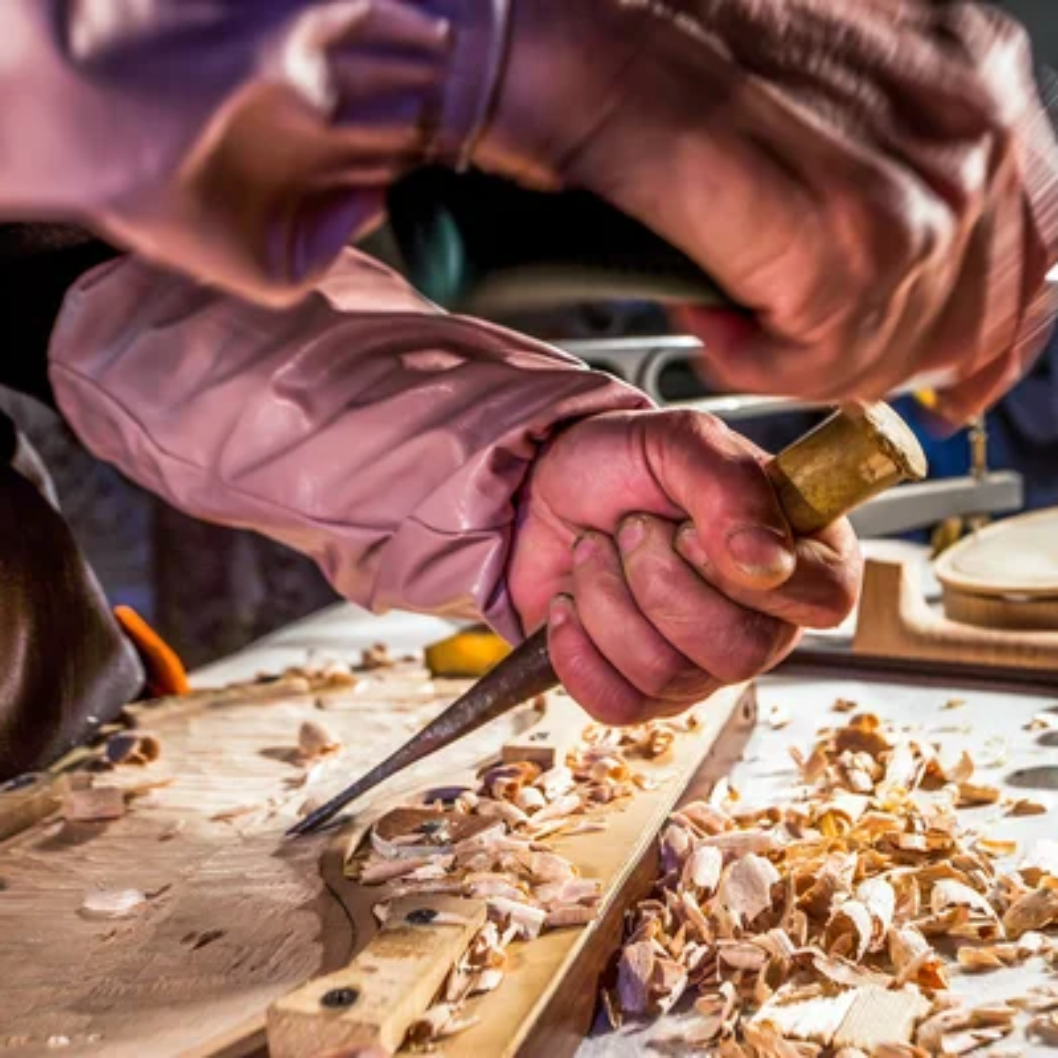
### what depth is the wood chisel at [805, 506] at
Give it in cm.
62.7

